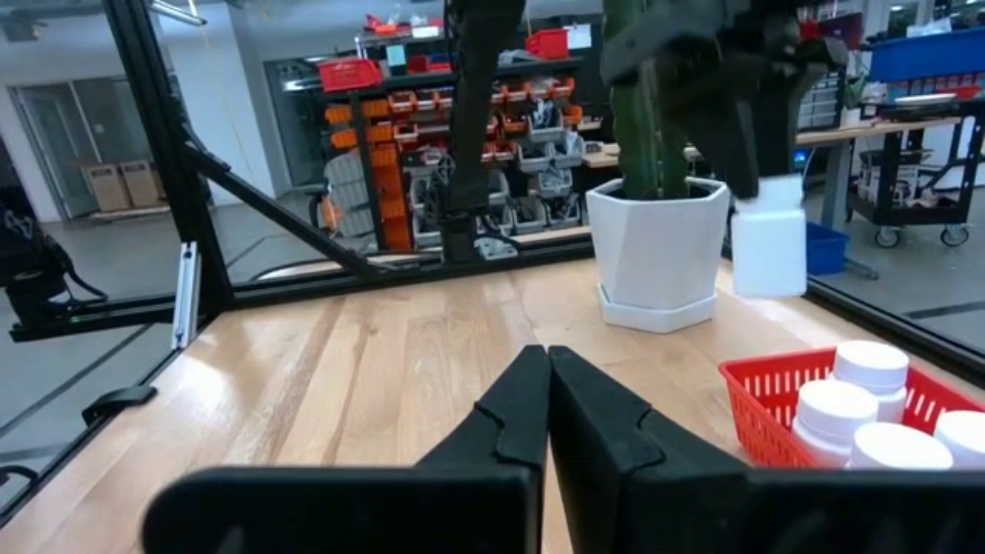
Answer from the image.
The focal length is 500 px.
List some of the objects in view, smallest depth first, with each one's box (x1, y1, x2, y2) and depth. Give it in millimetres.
- red plastic basket: [720, 348, 985, 468]; 327 mm
- white plant pot: [586, 179, 730, 332]; 484 mm
- gray storage bin: [526, 108, 565, 143]; 2317 mm
- gray storage bin: [517, 143, 553, 174]; 2347 mm
- gray storage bin: [551, 131, 585, 169]; 2360 mm
- red plastic bin: [526, 28, 568, 60]; 2375 mm
- gray storage bin: [531, 168, 573, 199]; 2403 mm
- blue plastic bin: [870, 26, 985, 83]; 2404 mm
- red plastic bin: [319, 57, 383, 92]; 2552 mm
- gray storage bin: [509, 195, 548, 235]; 2553 mm
- blue plastic bin: [806, 222, 848, 275]; 2563 mm
- cardboard box: [83, 165, 132, 212]; 4665 mm
- cardboard box: [120, 160, 163, 208]; 4713 mm

